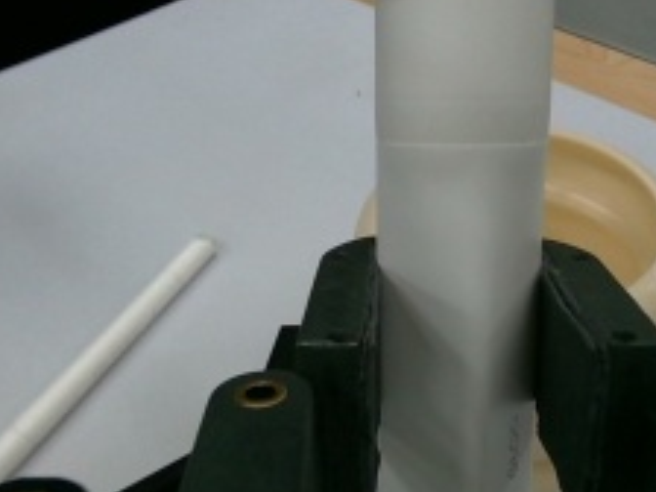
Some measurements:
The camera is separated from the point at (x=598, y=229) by 21 cm.
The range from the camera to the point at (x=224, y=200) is 36 cm.
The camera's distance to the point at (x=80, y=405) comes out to 27 cm.
